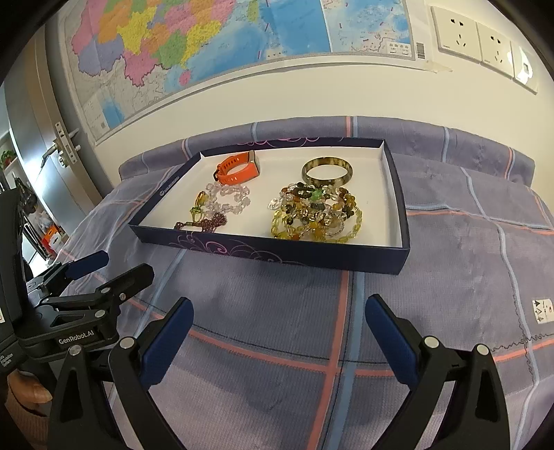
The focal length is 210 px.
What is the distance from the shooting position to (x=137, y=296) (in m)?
0.177

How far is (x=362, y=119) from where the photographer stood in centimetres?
27.8

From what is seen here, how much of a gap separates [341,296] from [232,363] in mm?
88

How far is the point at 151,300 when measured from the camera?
171 millimetres

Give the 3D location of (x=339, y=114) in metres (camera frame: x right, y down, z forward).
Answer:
(0.100, -0.206, 0.296)

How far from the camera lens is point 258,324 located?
14.1 centimetres

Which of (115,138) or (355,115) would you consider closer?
(355,115)

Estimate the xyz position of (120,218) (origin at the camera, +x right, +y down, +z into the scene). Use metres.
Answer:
(-0.274, -0.036, 0.295)

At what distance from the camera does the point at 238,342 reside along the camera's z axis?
13.3cm

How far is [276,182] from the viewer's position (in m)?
0.254

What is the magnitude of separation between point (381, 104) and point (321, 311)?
32.1 cm

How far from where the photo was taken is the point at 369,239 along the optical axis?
17.0cm

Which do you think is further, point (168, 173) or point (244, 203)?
point (168, 173)

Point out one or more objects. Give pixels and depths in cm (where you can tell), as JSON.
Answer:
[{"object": "dark red bead string", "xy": [211, 221]}, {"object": "clear bead string", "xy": [228, 197]}, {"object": "purple checked cover", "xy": [467, 260]}, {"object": "mottled bangle", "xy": [327, 170]}, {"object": "handle", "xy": [59, 145]}, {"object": "shallow dark-blue box", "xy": [277, 254], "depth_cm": 16.6}]

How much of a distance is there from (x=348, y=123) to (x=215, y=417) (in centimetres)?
38.2

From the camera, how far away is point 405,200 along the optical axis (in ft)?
0.636

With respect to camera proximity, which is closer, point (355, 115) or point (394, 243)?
point (394, 243)

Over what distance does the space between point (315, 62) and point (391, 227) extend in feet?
0.908
